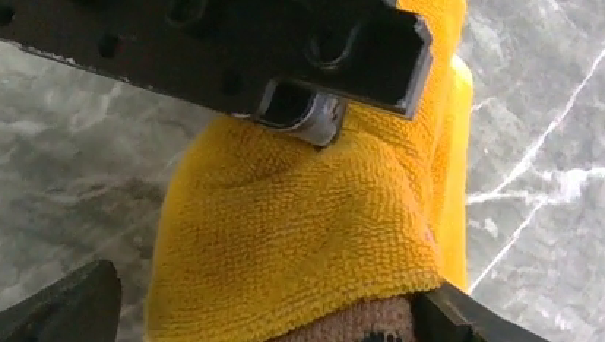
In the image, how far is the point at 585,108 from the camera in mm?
287

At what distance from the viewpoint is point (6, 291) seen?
0.158 metres

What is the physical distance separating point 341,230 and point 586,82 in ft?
0.692

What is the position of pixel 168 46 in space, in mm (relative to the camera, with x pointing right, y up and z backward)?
(-19, 17, -88)

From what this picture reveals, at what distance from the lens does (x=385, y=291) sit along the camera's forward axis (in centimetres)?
11.8

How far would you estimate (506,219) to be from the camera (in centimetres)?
25.7

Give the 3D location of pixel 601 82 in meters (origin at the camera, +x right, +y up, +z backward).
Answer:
(0.136, 0.040, -0.295)

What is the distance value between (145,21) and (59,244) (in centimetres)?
9.8

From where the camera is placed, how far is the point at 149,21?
0.088m

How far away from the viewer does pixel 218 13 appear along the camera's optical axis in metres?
0.084

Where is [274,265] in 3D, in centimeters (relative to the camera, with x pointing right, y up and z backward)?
(-0.6, -1.9, -12.6)

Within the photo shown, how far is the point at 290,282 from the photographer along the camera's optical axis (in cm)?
12.3

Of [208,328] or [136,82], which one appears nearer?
[136,82]

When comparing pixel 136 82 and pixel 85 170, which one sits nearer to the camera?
pixel 136 82

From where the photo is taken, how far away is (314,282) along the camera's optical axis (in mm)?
121

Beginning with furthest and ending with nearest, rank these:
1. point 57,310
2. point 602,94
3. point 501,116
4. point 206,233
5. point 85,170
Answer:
1. point 602,94
2. point 501,116
3. point 85,170
4. point 206,233
5. point 57,310

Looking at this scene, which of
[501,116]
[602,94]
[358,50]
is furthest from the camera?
[602,94]

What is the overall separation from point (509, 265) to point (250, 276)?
0.526 feet

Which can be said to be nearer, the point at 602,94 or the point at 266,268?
the point at 266,268

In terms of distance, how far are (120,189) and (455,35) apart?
108 millimetres

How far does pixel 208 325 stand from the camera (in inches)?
4.95

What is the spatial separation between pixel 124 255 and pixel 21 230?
28 millimetres
